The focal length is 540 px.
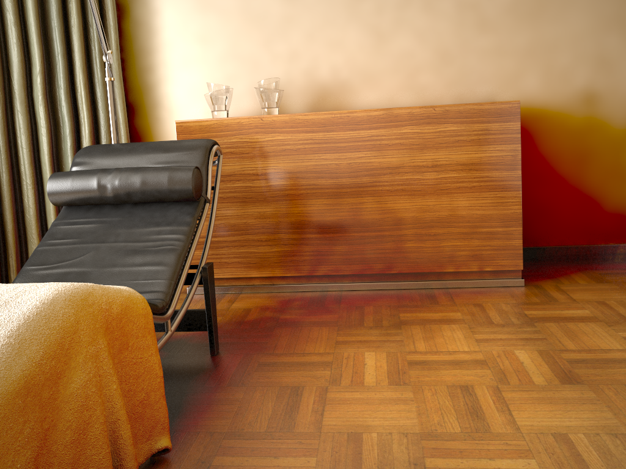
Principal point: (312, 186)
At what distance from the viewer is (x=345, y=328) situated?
7.19 feet

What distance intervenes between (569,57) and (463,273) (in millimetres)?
1314

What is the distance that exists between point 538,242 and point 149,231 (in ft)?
7.06

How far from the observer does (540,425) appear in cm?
142

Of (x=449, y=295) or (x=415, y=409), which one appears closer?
(x=415, y=409)

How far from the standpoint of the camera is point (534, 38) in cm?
291

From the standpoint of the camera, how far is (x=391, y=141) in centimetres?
261

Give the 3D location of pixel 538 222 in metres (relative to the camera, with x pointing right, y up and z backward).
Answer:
(1.25, -0.20, -3.01)

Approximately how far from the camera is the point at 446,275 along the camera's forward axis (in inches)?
105

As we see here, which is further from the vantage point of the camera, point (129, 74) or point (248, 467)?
point (129, 74)

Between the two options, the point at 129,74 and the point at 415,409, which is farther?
the point at 129,74

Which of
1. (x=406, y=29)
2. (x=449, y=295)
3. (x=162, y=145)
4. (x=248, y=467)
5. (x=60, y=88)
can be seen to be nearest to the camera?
(x=248, y=467)

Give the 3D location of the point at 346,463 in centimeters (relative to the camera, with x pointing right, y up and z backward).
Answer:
(8, -67, -130)

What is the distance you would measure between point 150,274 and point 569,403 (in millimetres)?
1305

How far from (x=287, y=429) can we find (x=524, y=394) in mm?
702

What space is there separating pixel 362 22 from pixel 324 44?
0.79ft

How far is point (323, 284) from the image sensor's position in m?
2.73

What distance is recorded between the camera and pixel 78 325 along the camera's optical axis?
1.08 metres

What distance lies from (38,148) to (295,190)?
4.37 feet

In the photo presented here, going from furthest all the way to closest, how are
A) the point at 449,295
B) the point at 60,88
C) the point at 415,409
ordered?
the point at 60,88
the point at 449,295
the point at 415,409

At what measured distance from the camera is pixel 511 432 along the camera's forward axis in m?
1.39

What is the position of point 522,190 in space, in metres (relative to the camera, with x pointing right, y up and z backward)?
(1.17, -0.02, -3.00)

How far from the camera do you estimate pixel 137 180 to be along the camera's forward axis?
1.96m
